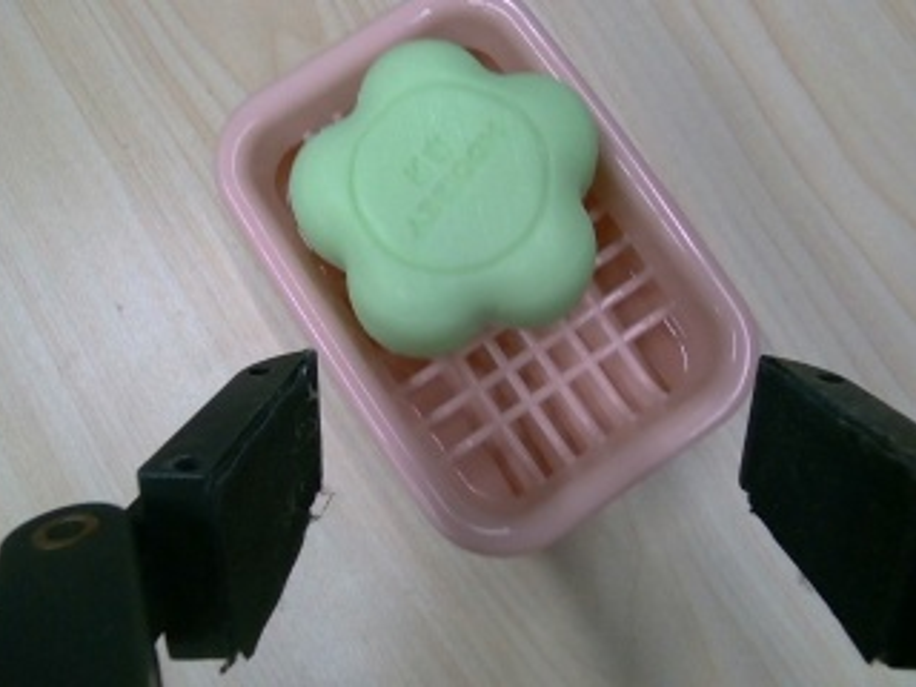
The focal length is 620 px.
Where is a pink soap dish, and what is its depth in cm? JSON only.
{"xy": [525, 425], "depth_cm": 15.9}
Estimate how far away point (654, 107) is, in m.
0.176
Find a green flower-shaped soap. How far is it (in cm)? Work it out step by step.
Position in the image: (439, 181)
Edge pixels: (443, 44), (443, 350)
Apparent span = 350 - 44 = 306 px
Actual span ~ 6.3 cm
Distance from the camera = focal length * actual span / apparent span = 620 * 6.3 / 306 = 12.8 cm
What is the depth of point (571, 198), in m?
0.121
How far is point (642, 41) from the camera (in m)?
0.178
